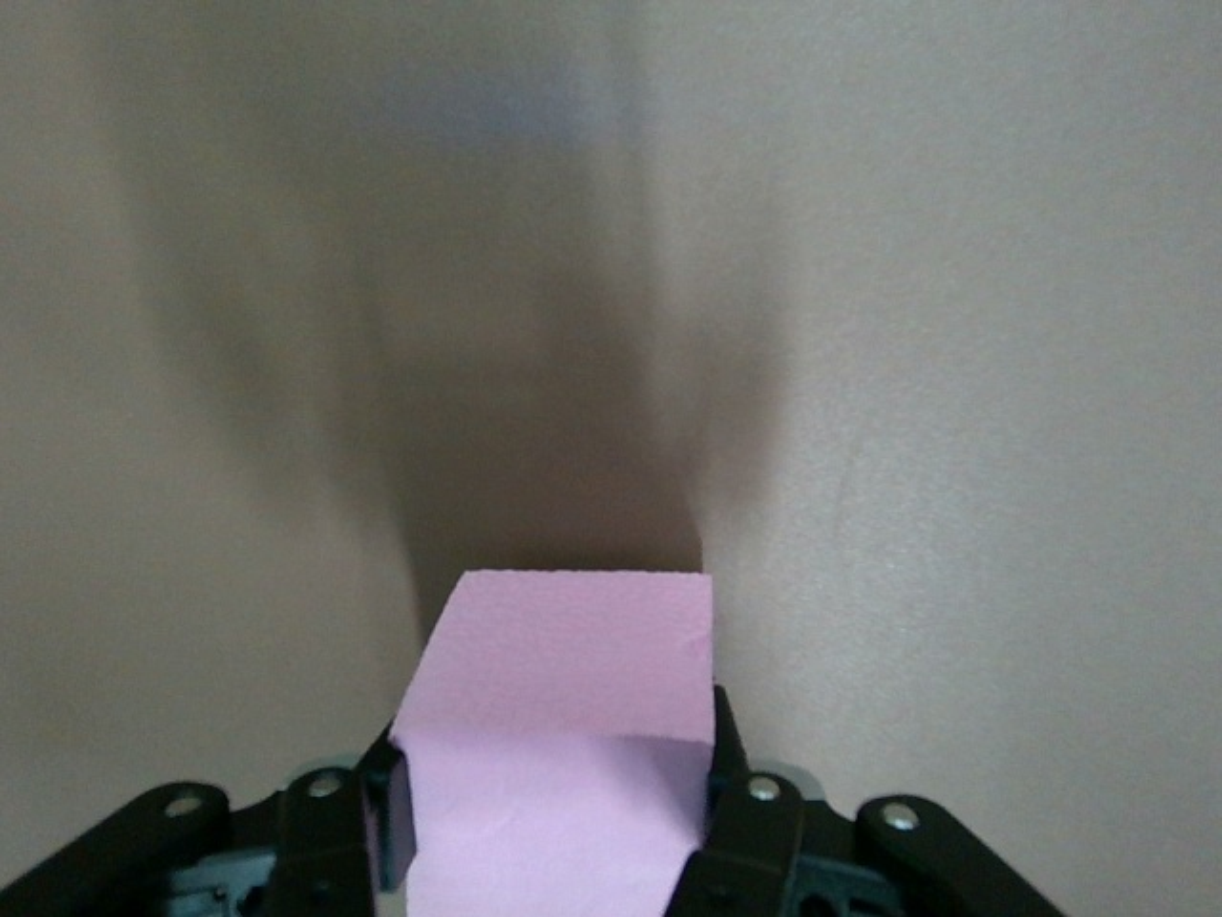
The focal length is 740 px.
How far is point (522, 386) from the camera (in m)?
0.17
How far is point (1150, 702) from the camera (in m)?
0.18
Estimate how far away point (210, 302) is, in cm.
17.0
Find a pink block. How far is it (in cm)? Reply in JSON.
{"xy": [554, 730], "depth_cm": 11.7}
